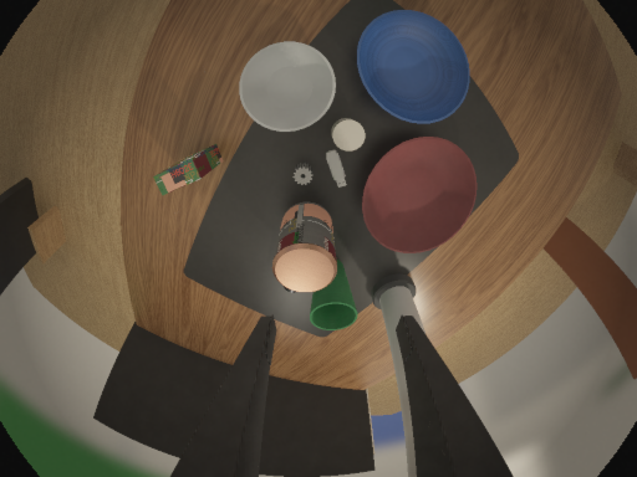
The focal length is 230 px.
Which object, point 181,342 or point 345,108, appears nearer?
point 345,108

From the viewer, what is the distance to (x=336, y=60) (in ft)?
0.705

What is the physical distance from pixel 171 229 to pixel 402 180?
0.388 metres

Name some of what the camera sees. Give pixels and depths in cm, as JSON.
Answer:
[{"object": "box", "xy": [188, 169], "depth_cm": 21.8}, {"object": "can", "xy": [305, 249], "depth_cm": 23.4}, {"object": "gear", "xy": [302, 170], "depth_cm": 27.4}, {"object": "cup", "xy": [334, 295], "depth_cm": 30.2}, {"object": "bowl", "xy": [419, 195], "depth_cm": 31.4}, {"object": "cap", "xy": [347, 134], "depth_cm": 24.4}]

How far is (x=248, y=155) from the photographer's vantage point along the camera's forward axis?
0.929ft

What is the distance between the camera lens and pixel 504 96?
0.217 meters

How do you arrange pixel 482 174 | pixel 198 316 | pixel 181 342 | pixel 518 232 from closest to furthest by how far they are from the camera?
pixel 482 174 < pixel 518 232 < pixel 198 316 < pixel 181 342

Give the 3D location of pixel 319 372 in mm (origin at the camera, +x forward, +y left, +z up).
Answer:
(656, -2, -435)

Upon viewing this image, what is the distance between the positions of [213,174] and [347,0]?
0.301 meters

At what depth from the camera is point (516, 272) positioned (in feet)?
1.404

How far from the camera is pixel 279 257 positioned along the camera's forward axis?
9.49 inches

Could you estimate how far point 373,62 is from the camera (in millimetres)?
209

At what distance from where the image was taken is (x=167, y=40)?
0.576 ft

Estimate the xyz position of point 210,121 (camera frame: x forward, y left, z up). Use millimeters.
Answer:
(253, 143, 157)

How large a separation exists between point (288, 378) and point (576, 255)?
7.396 ft

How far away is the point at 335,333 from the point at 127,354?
2.094ft

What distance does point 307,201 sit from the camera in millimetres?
319

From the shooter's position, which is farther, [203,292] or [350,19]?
[203,292]
